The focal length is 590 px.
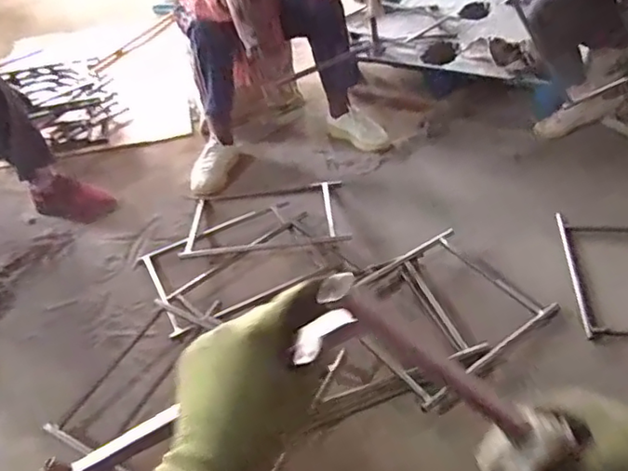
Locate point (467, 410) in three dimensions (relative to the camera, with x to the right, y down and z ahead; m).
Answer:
(0.307, 0.350, 1.169)

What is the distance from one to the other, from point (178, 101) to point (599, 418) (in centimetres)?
213.2

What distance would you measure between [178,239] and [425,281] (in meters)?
0.688

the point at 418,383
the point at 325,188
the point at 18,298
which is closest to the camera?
the point at 418,383

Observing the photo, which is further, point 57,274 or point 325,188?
point 325,188

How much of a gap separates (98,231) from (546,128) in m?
1.423

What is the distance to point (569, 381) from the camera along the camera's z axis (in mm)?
1251

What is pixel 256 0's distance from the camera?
1792mm

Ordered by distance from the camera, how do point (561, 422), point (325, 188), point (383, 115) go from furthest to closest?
point (383, 115)
point (325, 188)
point (561, 422)

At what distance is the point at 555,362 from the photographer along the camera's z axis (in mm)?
1266

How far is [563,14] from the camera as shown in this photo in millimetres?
1803

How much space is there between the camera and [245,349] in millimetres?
323

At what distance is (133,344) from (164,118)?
1.184 metres

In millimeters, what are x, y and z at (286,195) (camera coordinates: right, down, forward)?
(-84, -120, 1822)

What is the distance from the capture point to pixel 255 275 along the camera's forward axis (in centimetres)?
150.0

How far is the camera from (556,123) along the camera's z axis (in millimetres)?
1884

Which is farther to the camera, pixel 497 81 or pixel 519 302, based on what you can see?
pixel 497 81

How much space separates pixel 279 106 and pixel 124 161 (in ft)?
1.901

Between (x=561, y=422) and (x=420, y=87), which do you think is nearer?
(x=561, y=422)

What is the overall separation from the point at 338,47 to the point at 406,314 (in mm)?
934

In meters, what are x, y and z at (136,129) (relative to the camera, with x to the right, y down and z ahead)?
(-0.660, -0.394, 2.270)

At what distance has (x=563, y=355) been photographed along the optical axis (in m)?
1.267

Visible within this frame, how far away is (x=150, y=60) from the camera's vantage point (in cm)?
218.9
